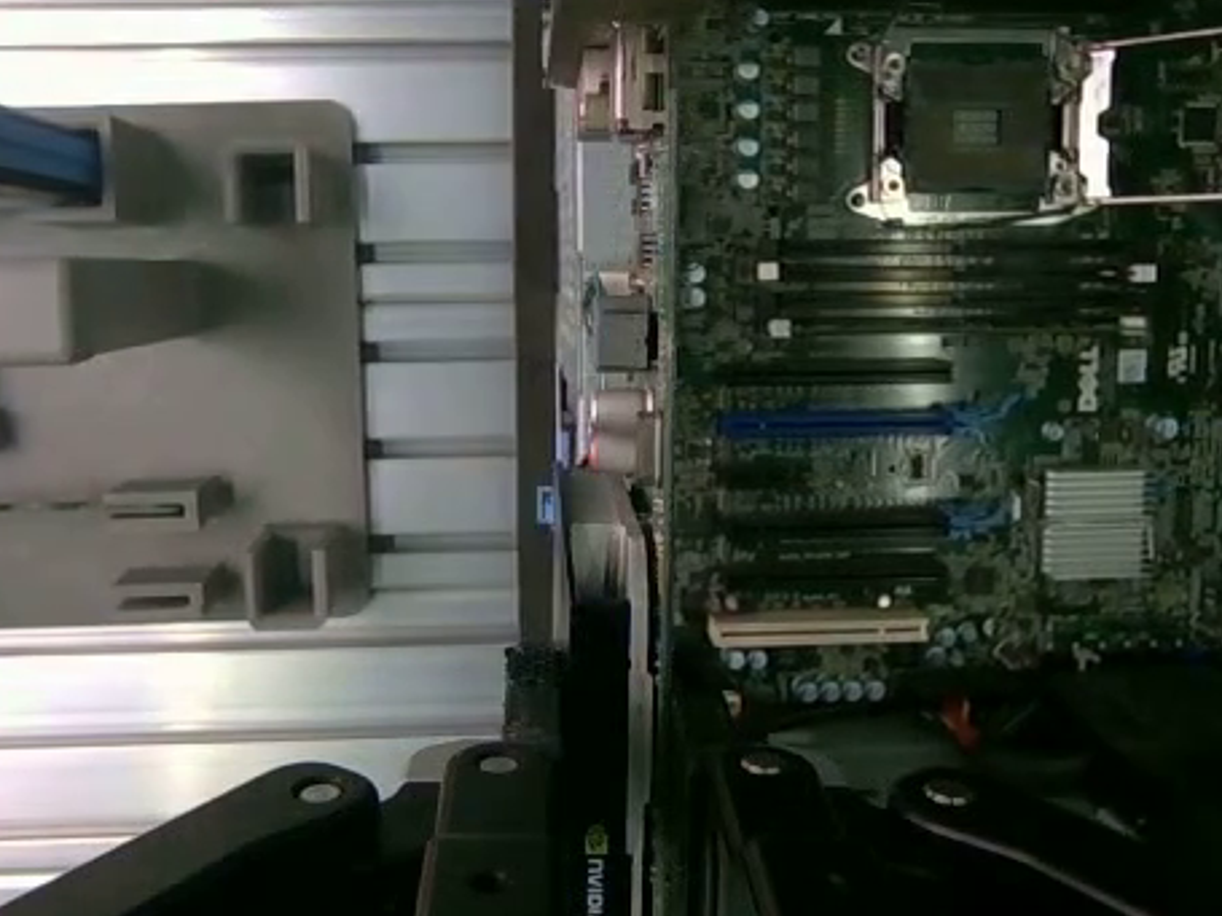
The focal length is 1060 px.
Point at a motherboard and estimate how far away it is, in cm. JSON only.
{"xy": [987, 385], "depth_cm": 42.0}
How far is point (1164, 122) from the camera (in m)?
0.415
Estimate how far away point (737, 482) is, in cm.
42.0
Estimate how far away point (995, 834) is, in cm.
9.2
